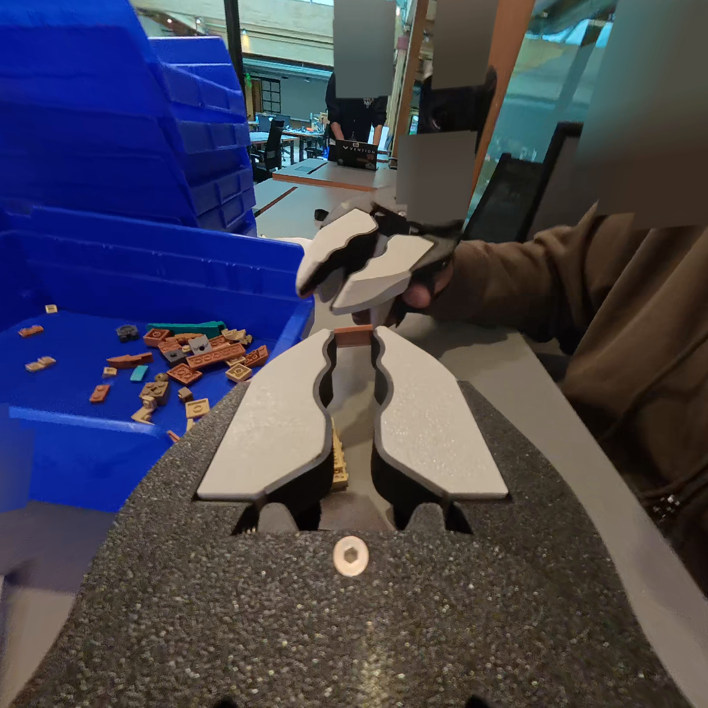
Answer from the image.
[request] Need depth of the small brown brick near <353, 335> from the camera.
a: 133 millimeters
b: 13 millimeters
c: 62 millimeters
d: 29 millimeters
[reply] a
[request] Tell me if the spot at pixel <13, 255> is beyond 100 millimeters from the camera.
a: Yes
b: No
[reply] a
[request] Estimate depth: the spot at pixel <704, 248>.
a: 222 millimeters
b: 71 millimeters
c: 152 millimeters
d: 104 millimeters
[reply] a
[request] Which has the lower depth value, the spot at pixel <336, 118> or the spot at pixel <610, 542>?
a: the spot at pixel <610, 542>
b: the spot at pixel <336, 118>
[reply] a
